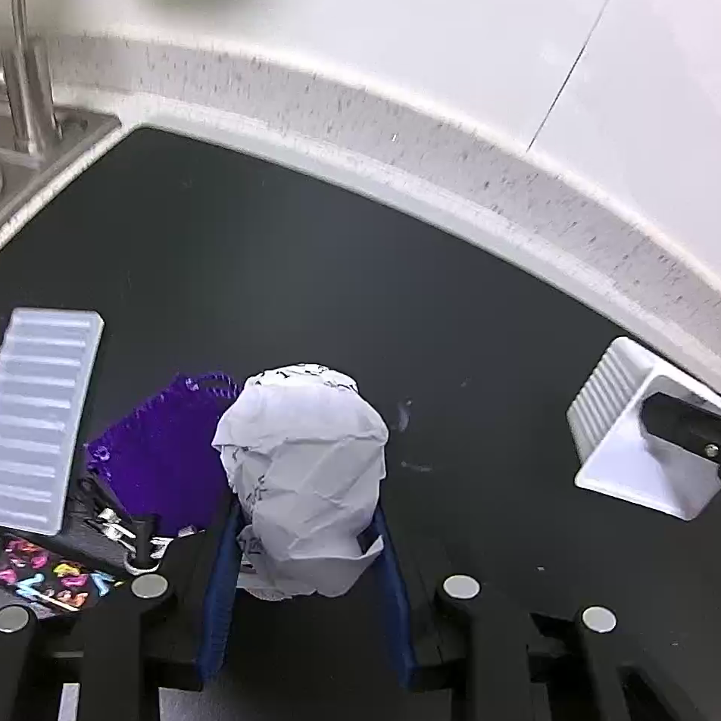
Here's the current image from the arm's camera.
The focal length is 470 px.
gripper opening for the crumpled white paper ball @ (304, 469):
3.7 cm.
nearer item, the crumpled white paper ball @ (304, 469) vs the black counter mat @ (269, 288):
The crumpled white paper ball.
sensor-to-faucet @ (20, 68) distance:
23.0 cm.
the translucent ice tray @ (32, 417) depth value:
18.0 cm.
